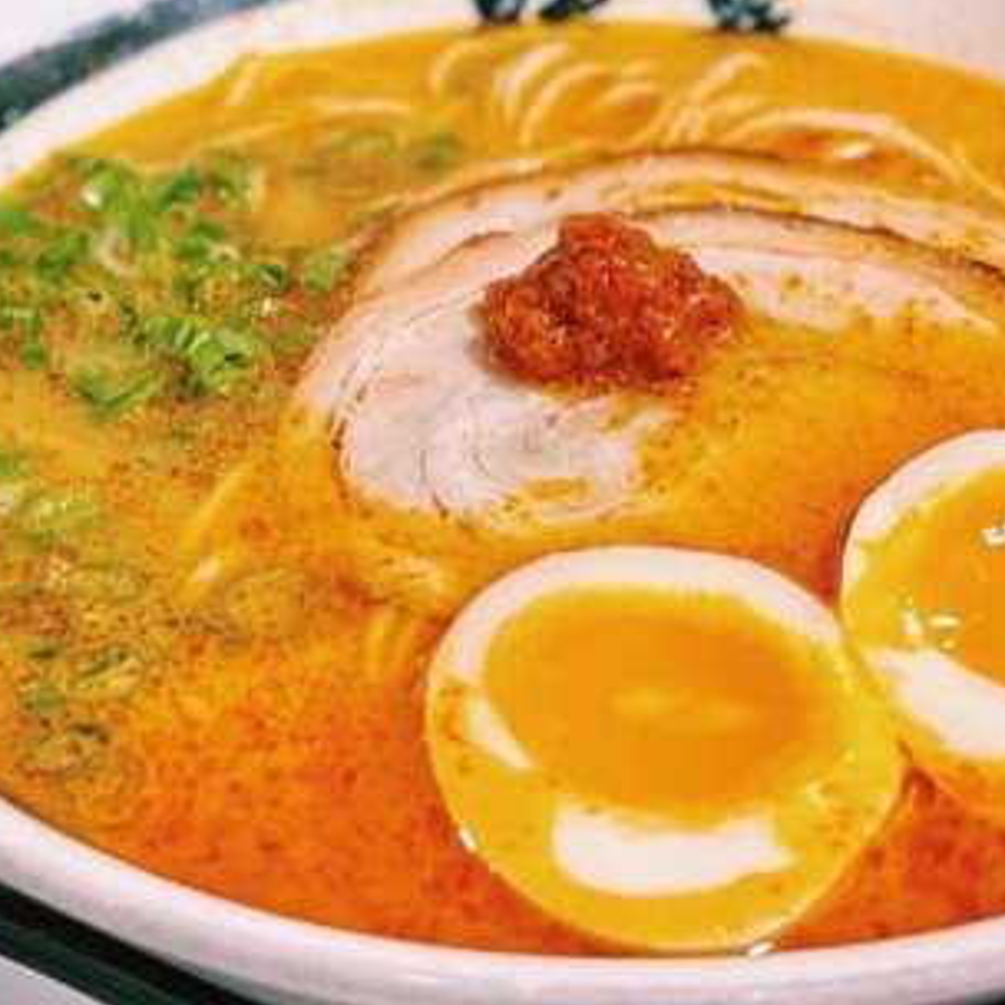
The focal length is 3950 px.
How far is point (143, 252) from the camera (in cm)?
47.5
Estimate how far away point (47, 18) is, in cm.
49.3
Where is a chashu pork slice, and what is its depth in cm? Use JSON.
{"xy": [573, 447], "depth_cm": 43.9}
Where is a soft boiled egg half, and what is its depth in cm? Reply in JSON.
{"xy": [659, 745], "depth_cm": 39.9}
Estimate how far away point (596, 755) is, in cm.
39.8
